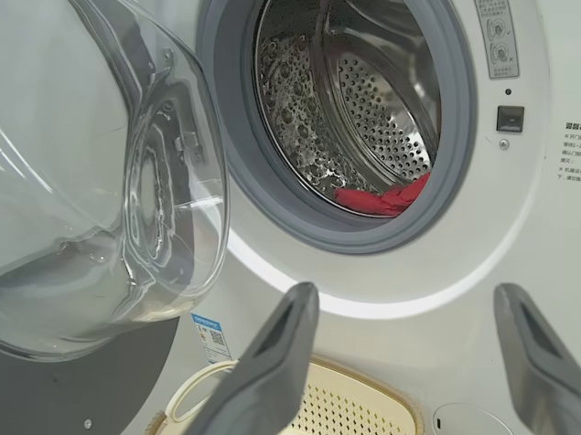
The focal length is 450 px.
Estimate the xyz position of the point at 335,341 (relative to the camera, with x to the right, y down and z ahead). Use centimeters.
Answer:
(5.2, 15.4, 54.8)

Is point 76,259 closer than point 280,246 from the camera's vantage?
Yes

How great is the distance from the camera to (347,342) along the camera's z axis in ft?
1.758

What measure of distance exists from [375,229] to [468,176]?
0.118 meters

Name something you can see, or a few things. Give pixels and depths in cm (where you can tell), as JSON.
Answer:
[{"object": "steel drum", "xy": [353, 92]}, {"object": "blue label", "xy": [209, 339], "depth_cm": 71.8}]

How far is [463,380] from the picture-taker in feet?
1.481

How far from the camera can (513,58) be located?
13.29 inches

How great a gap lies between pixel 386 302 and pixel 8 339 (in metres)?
0.336

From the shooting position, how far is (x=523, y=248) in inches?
14.24

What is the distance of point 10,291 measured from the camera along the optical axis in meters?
0.299

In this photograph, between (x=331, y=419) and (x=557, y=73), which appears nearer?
(x=557, y=73)

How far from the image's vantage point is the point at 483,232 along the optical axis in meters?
0.397

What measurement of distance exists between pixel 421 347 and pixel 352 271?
11.7 centimetres

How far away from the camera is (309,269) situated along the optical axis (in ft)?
1.801

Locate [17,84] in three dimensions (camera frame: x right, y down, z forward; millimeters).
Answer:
(-160, -77, 318)

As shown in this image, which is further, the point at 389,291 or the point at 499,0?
the point at 389,291

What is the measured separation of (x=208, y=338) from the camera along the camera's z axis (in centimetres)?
71.8

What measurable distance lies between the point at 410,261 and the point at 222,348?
374mm
